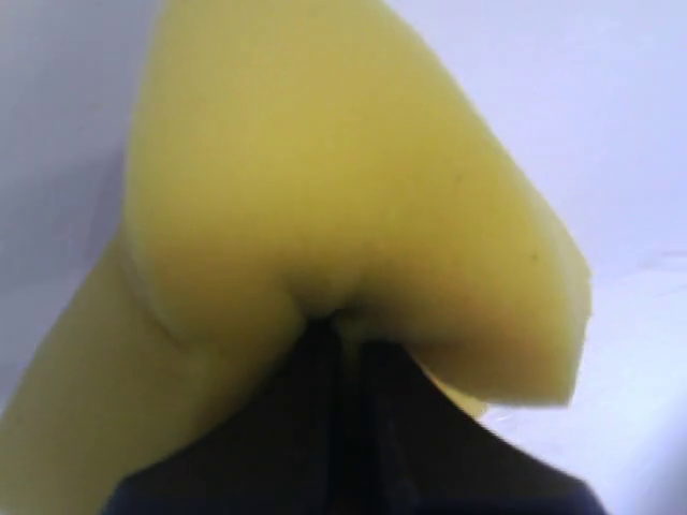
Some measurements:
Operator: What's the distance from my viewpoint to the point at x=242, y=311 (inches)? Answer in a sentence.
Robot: Relative to the camera, the point at x=242, y=311 sits at a depth of 4.6 inches.
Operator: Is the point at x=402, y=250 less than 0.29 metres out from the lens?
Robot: yes
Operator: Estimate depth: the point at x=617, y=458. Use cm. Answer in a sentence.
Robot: The camera sees the point at x=617, y=458 at a depth of 15.0 centimetres.
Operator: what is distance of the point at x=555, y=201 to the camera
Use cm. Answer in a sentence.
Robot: Seen from the camera, the point at x=555, y=201 lies at a depth of 14.1 centimetres.
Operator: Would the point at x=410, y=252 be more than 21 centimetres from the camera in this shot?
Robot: no
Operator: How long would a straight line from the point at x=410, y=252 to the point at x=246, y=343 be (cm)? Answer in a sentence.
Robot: The actual distance between the point at x=410, y=252 and the point at x=246, y=343 is close to 4.2 centimetres.
